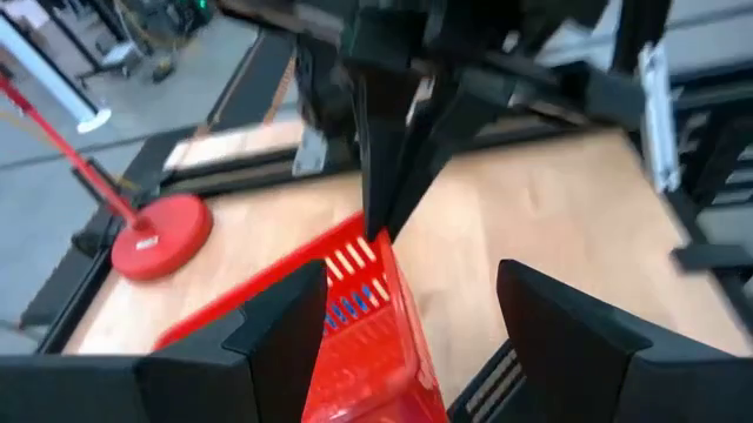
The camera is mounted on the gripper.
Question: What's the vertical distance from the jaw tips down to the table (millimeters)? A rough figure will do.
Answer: 256mm

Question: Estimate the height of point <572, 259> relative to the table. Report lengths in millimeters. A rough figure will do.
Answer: 0mm

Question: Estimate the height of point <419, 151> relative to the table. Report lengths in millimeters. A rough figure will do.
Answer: 248mm

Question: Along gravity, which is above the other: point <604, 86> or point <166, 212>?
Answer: Point <604, 86>

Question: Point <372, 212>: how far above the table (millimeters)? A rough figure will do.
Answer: 231mm

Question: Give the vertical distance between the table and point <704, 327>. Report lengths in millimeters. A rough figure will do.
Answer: 0mm

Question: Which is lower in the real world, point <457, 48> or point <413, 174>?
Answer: Point <413, 174>

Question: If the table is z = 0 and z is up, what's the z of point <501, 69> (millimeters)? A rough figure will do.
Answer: 264mm

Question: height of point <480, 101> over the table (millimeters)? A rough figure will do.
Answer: 264mm

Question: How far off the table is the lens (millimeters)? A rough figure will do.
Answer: 351mm

